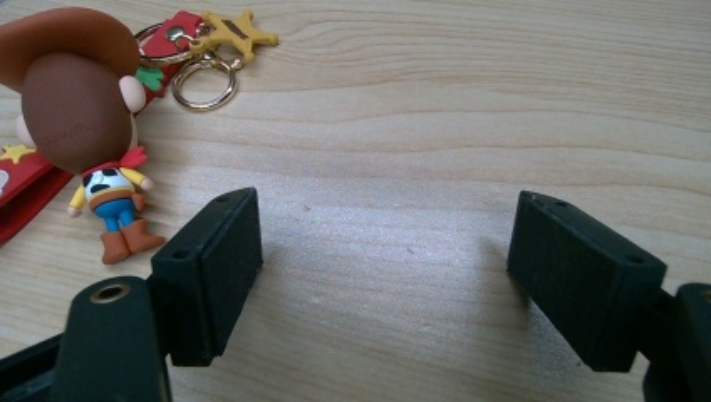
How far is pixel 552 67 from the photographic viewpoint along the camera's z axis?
142 mm

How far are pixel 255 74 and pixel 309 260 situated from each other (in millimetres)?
78

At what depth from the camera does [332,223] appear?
11.0 centimetres

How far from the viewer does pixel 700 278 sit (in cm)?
10.3

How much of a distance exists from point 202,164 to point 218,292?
0.065m

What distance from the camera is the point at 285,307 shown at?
98mm

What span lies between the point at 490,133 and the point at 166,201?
0.109 meters

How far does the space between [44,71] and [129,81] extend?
0.020 meters

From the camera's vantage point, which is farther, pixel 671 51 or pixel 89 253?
pixel 671 51

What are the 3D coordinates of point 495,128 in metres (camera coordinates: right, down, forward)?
(0.049, -0.025, 0.127)

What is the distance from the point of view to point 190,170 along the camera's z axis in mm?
118

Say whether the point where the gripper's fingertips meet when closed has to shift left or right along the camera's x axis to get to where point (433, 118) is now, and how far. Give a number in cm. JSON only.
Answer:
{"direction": "right", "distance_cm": 1.9}

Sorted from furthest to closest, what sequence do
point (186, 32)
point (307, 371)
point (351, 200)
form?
point (186, 32), point (351, 200), point (307, 371)

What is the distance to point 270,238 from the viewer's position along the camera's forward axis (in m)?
0.107

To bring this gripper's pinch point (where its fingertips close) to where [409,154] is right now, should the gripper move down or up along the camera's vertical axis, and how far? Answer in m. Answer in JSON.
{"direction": "up", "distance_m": 0.022}

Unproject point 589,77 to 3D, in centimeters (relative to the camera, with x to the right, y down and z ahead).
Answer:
(9.0, -4.7, 13.9)

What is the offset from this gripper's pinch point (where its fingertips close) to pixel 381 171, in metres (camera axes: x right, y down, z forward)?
(0.000, -0.016, 0.006)

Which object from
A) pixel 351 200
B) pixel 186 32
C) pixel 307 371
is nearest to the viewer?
pixel 307 371

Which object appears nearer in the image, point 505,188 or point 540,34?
point 505,188

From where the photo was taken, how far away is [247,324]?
0.096 metres

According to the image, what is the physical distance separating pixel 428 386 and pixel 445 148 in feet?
0.239

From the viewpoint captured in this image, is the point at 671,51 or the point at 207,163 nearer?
the point at 207,163

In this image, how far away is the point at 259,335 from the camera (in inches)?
3.73

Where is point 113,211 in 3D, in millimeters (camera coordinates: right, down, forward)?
(-66, 3, 99)

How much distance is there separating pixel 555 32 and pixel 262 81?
12.2 cm

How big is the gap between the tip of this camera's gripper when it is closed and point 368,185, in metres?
0.013

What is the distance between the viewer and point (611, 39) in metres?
0.149
